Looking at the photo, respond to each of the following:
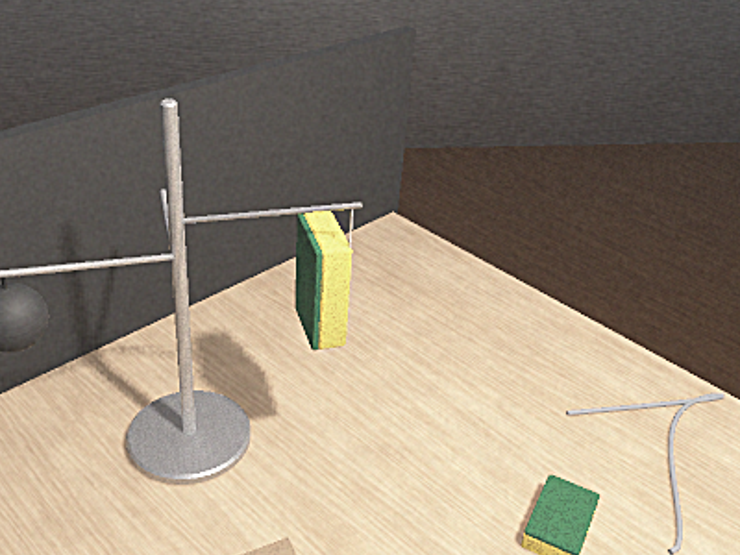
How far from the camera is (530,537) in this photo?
83.8cm

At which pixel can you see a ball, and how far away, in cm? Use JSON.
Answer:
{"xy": [10, 317], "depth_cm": 65.7}

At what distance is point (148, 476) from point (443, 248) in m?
0.601

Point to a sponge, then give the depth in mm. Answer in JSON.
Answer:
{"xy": [561, 520], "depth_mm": 849}

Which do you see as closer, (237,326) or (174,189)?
(174,189)

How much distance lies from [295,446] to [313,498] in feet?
0.249

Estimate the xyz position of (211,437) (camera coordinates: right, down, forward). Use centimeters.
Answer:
(-17.4, 17.6, 92.6)

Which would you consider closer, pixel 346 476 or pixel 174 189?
pixel 174 189

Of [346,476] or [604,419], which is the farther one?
[604,419]

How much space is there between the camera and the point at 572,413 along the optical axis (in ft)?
3.317

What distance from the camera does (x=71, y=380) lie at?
1.006 meters

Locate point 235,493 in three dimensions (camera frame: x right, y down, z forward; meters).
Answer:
(-0.141, 0.226, 0.884)

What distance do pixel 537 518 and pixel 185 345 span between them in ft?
1.305

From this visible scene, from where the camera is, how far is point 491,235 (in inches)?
104.32

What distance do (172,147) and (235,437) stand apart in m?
0.354

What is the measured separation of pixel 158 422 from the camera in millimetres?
939

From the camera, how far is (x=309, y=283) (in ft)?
2.582

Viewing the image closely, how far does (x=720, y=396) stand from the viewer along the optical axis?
1054 millimetres

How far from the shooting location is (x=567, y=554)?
825mm
